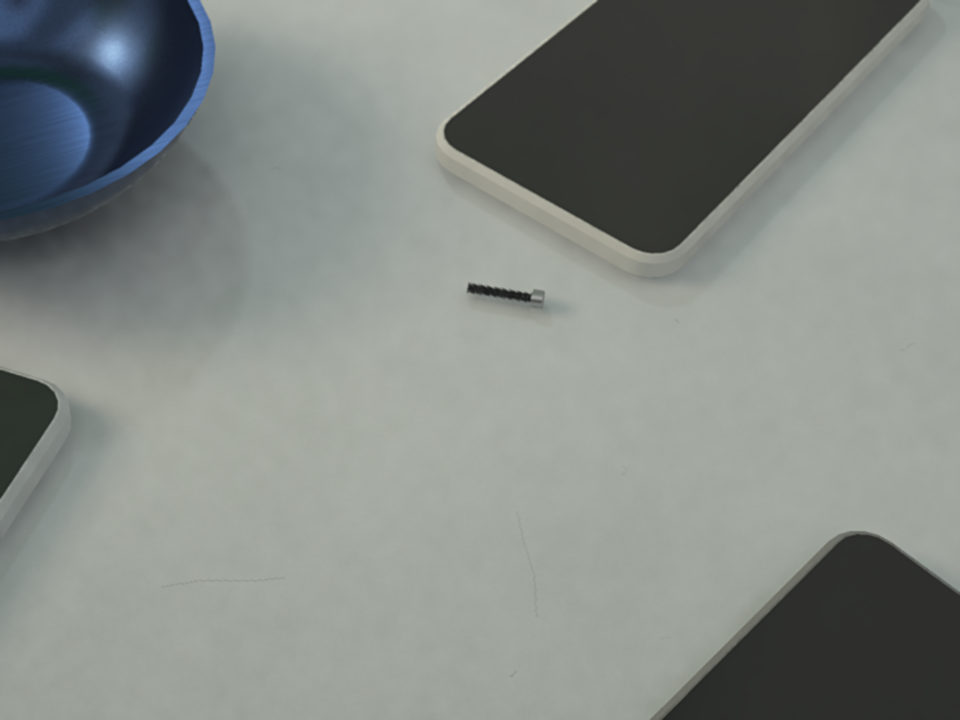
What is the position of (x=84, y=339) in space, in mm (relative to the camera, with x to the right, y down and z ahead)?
(-94, -5, 366)

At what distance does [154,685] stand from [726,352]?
158 mm

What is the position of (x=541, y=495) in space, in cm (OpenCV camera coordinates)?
(1.4, 3.0, 34.4)

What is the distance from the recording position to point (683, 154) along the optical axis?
409 mm

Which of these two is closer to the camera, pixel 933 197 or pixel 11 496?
pixel 11 496

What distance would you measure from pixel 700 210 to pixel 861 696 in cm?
14.0

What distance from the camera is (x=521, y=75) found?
427mm

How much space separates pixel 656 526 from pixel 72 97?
0.20 m

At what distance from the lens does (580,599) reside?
1.071 feet

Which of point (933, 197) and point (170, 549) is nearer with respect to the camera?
point (170, 549)

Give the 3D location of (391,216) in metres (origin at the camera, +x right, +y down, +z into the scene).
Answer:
(-0.023, -0.037, 0.399)

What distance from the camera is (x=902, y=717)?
0.30 metres

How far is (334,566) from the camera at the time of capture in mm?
328

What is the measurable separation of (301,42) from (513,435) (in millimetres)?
153

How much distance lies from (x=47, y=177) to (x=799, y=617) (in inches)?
8.58

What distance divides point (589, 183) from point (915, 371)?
0.10 meters

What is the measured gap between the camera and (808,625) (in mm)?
316

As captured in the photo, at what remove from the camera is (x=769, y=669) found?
1.013ft

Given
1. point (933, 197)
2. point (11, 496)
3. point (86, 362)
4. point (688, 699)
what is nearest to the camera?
point (688, 699)

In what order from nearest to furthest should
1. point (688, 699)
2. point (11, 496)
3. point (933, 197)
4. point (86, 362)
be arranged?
point (688, 699)
point (11, 496)
point (86, 362)
point (933, 197)

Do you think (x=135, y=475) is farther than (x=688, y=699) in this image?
Yes

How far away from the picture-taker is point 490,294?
38.0 cm

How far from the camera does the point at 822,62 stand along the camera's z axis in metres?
0.44
